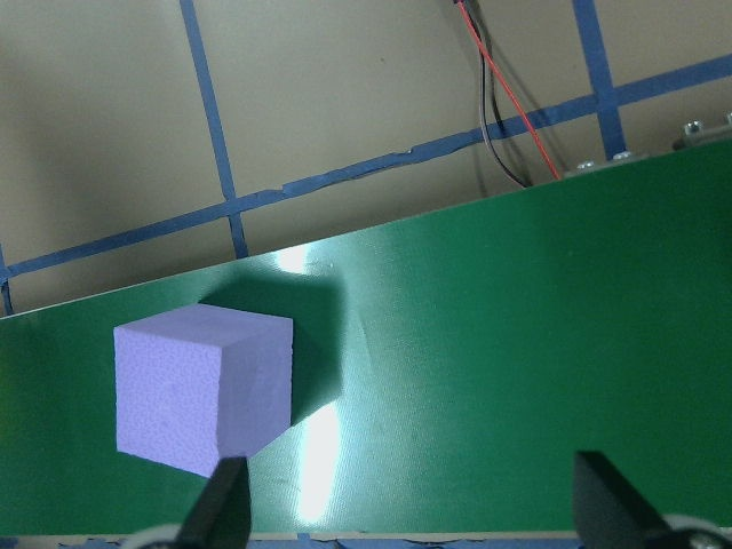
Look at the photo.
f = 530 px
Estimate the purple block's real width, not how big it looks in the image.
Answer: 3.3 in
